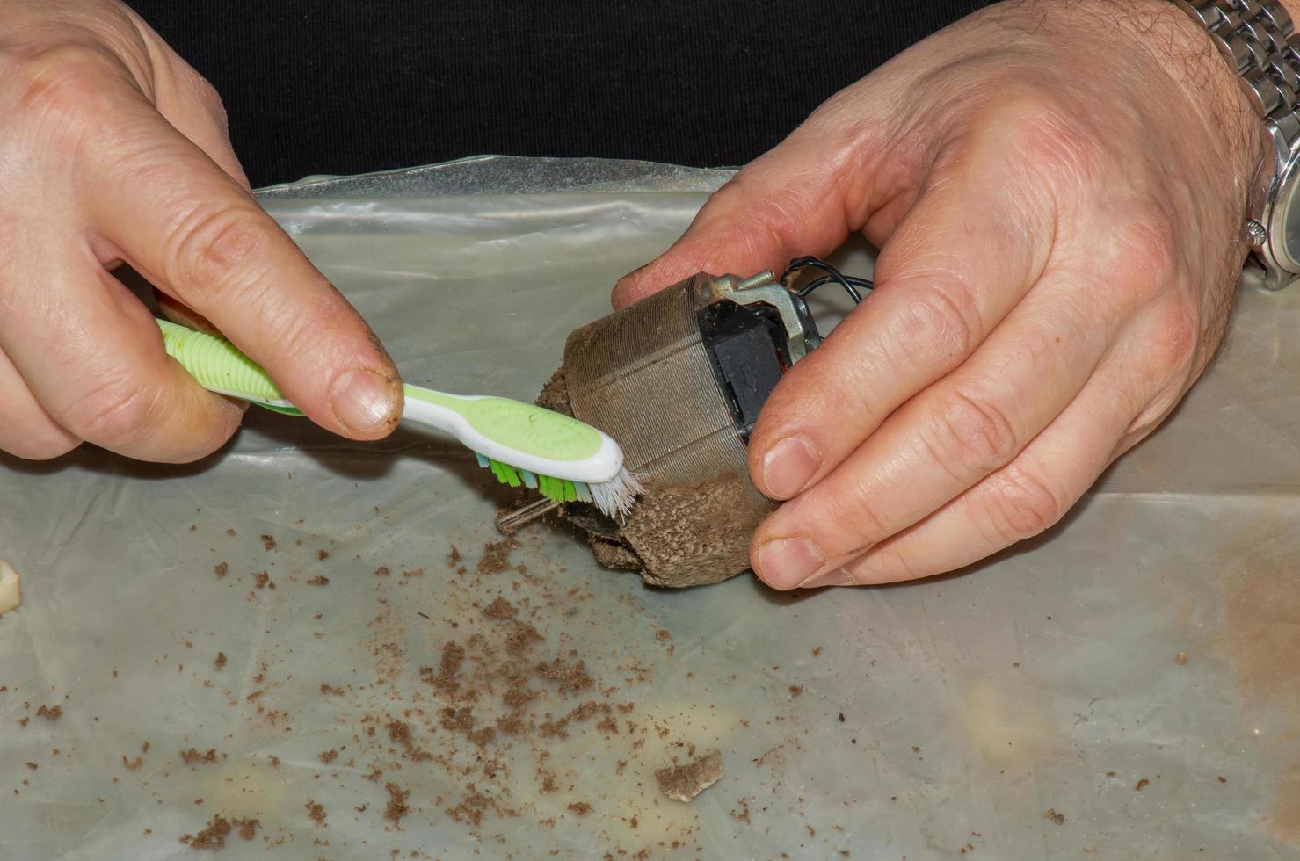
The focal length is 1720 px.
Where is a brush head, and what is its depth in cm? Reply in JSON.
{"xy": [573, 491], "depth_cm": 32.8}
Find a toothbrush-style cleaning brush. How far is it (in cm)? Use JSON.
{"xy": [461, 417], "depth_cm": 32.4}
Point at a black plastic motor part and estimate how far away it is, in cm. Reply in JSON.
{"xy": [749, 353], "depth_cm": 32.4}
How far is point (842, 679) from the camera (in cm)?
35.7
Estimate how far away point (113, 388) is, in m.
0.334
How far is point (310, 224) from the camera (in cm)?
42.5
